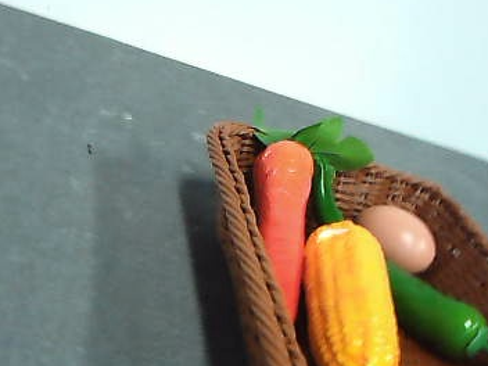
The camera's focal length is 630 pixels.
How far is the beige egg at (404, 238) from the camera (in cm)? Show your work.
True size ≈ 5.4 cm
Edges: (380, 206), (426, 268)
Size in pixels = √((426 - 380)² + (268 - 206)²) = 77 px
Depth = focal length · true size / size in pixels = 630 · 5.4 / 77 = 44.2 cm
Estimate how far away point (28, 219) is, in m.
0.372
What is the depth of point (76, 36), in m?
0.681
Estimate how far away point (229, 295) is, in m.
0.380
